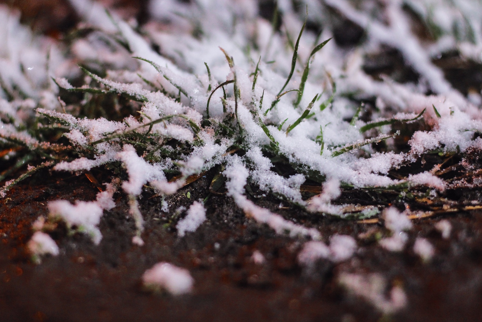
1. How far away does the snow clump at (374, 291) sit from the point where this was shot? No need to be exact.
8 cm
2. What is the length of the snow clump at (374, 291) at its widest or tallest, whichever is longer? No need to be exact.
2 cm
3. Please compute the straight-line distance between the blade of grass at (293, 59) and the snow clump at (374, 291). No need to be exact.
9 cm
